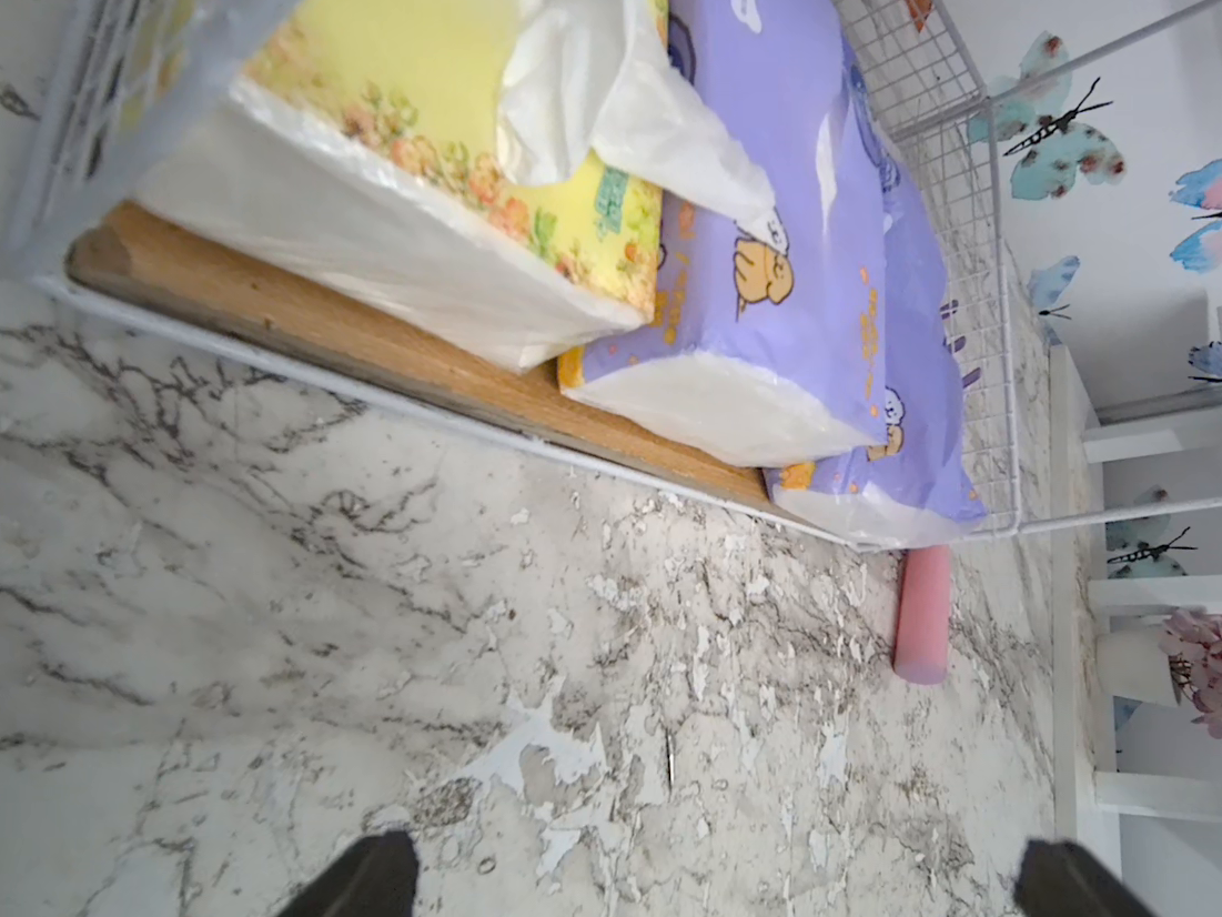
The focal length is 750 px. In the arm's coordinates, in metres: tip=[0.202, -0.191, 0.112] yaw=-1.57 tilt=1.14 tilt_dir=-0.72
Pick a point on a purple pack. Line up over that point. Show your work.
Purple pack: pixel (747, 375)
Spot straight below the gripper: (303, 805)
Error right in the image ≈ 0.058 m
Error up in the image ≈ 0.089 m
Image right, in the arm's axes = (cos(yaw), sin(yaw)) = (cos(-1.57), sin(-1.57)) = (0.001, -1.000)
Image up, in the arm's axes = (-sin(yaw), cos(yaw)) = (1.000, 0.001)
Move = error right × image right + error up × image up = 0.058 × (0.001, -1.000) + 0.089 × (1.000, 0.001) = (0.089, -0.058) m
Target = tip + move = (0.202, -0.191) + (0.089, -0.058) = (0.291, -0.249) m
Distance to move = √(0.089² + (-0.058)²) = 0.106 m
Lined up before the move (within 0.02 m)? 0.106 ≥ 0.02, so no
